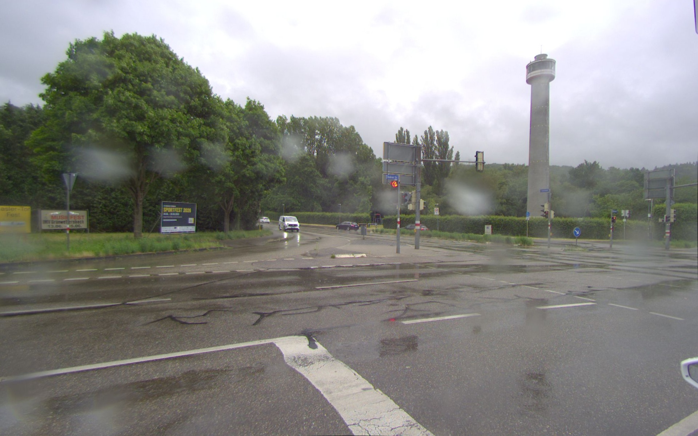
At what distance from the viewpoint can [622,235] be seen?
146ft

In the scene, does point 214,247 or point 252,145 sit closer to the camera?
point 214,247

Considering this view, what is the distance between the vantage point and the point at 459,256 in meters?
16.0

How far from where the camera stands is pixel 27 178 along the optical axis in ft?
113

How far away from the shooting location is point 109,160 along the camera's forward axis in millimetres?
23751

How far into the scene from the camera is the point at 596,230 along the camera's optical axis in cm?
4653

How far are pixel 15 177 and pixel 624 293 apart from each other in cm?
4672

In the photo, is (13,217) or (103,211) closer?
(13,217)

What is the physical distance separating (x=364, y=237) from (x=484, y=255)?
11701 millimetres

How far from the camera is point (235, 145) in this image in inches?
1108

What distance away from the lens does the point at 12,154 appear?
3545 cm

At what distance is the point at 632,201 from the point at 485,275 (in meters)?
81.3

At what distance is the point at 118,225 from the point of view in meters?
37.8

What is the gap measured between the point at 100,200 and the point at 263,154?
1969 centimetres

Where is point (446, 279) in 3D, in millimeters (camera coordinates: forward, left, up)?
(9342, -2468, -1472)

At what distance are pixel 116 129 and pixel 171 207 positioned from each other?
30.4 feet

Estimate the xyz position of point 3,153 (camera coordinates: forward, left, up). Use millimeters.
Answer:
(34731, 33748, 6229)

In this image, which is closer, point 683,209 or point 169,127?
point 169,127

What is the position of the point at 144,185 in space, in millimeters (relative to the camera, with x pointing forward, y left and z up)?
(21409, 12407, 2000)

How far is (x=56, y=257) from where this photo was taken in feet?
40.6

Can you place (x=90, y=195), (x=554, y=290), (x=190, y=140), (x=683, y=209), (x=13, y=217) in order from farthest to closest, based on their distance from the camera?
(x=683, y=209), (x=90, y=195), (x=190, y=140), (x=13, y=217), (x=554, y=290)

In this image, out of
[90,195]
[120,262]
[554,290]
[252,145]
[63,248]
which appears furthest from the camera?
[90,195]

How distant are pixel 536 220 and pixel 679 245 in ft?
57.2
